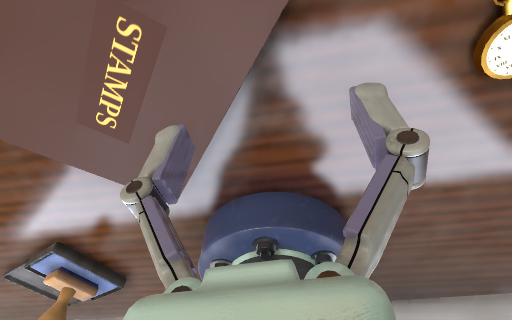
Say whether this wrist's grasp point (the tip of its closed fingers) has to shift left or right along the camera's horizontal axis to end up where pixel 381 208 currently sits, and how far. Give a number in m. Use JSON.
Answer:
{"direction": "right", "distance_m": 0.027}

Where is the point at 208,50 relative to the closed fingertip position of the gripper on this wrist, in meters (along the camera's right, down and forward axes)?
(-0.034, -0.055, 0.058)

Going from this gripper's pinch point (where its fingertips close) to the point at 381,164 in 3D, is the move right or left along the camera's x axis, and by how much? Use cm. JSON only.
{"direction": "right", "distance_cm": 3.2}

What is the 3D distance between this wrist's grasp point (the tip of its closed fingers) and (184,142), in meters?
0.037

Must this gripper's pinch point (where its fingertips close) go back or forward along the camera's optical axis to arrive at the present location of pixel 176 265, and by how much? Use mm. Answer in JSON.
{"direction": "back", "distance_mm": 46}

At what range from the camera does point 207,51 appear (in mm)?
187

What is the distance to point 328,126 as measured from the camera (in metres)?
0.254

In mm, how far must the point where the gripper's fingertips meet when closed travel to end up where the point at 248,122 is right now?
128

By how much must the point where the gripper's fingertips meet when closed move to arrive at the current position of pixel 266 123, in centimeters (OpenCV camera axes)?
(0.5, -1.8, 12.6)

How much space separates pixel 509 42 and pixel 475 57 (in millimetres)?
19

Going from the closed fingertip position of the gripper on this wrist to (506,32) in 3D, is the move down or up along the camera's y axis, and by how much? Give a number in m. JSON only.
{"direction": "up", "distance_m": 0.067}

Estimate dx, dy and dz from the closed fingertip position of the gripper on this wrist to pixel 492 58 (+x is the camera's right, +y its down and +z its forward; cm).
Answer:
(15.2, -5.4, 7.1)

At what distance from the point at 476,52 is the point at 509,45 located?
0.057 feet

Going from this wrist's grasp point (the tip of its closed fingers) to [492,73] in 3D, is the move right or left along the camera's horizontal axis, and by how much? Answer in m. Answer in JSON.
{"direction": "right", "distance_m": 0.158}

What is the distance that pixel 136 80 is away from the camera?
201 mm

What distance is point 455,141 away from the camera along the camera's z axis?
257 mm

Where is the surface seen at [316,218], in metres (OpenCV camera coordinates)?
(0.058, 0.056, 0.289)

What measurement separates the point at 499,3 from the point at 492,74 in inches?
1.81

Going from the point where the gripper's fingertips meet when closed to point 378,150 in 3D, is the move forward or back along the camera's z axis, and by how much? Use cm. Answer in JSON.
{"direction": "back", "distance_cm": 3.1}

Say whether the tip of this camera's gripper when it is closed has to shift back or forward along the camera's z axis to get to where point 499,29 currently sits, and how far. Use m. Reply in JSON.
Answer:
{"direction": "forward", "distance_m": 0.060}
